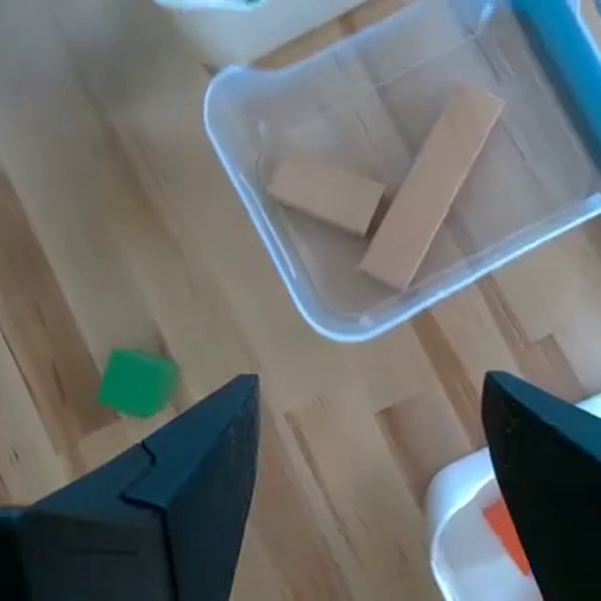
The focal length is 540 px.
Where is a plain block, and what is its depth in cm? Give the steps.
Position in the image: (461, 127)
Edges: (381, 279), (481, 90)
Apparent size = sqrt((481 - 381)**2 + (279 - 90)**2) = 214 px
True size ~ 12.1 cm
Depth = focal length * true size / apparent size = 540 * 12.1 / 214 = 30.5 cm
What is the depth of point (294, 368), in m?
0.318
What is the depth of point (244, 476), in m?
0.091
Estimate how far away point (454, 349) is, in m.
0.315
